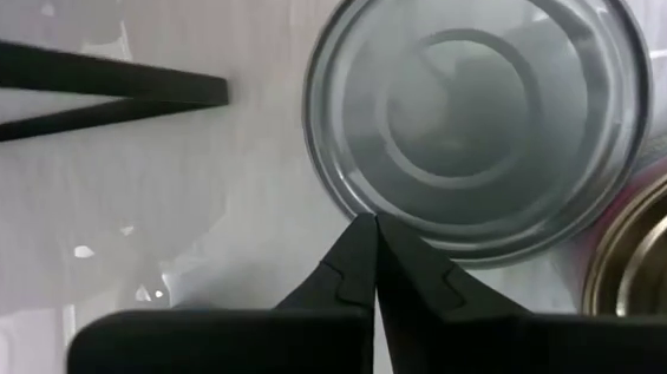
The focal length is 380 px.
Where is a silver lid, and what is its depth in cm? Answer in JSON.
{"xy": [478, 100], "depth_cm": 12.7}
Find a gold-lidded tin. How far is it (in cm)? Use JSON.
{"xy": [654, 237], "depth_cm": 10.6}
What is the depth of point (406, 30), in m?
0.129
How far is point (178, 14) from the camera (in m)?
0.162
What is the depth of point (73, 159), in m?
0.197
